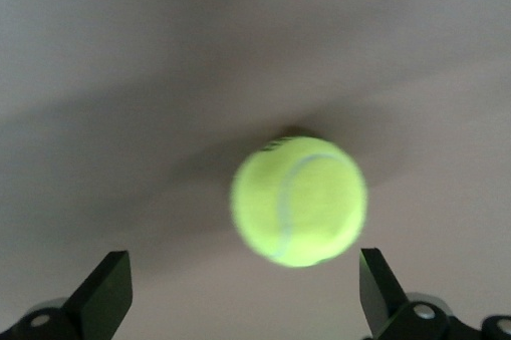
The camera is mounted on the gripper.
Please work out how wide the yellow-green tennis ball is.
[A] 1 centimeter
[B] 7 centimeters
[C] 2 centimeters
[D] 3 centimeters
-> [B] 7 centimeters
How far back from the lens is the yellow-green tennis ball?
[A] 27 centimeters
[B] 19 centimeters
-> [B] 19 centimeters
